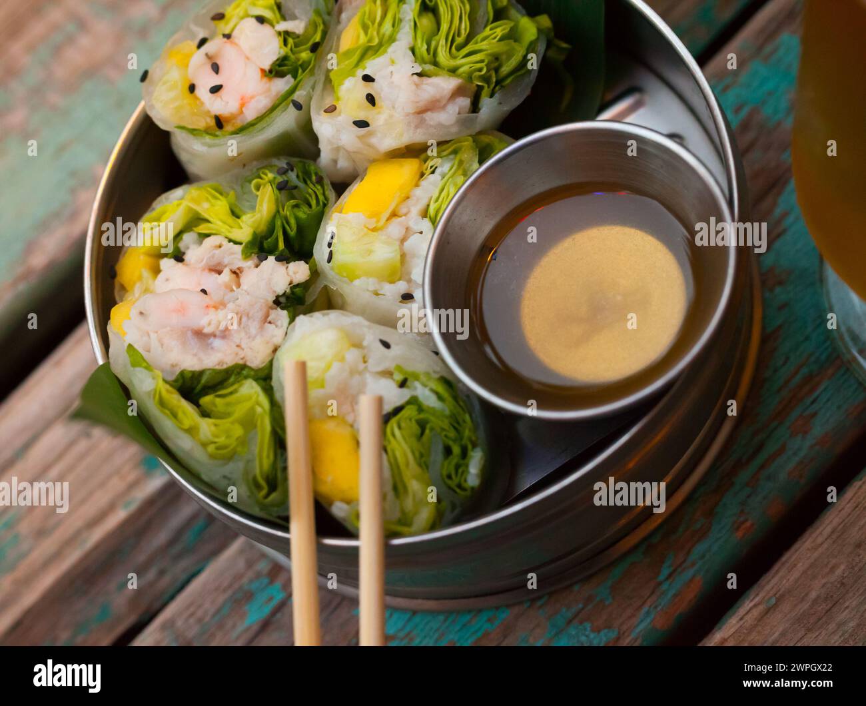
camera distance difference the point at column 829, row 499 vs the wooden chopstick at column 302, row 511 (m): 0.043
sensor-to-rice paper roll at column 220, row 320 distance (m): 0.268
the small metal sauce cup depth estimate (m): 0.279
